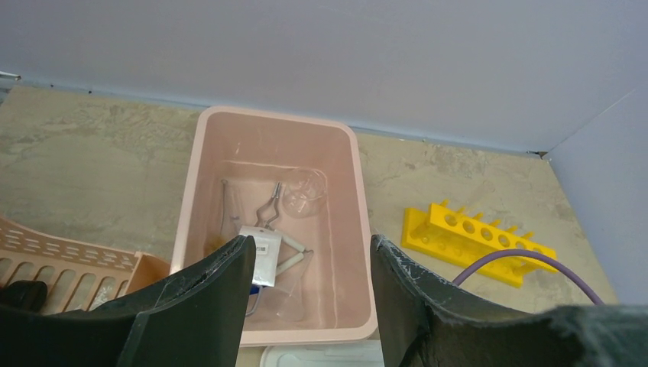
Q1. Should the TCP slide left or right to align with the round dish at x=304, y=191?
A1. Left.

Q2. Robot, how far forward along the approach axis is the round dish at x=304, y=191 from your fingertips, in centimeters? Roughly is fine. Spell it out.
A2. Twenty-nine centimetres.

